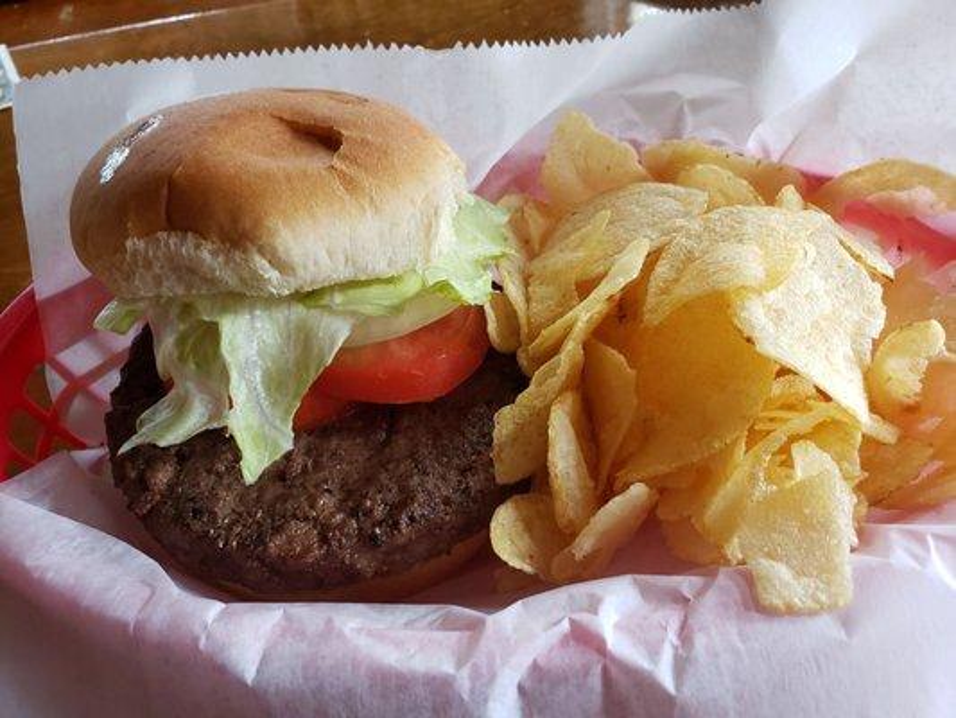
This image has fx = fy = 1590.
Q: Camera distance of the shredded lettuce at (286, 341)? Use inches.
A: approximately 16.2 in
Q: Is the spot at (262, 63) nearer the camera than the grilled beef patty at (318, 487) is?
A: no
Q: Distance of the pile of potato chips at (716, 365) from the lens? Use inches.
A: approximately 16.4 in
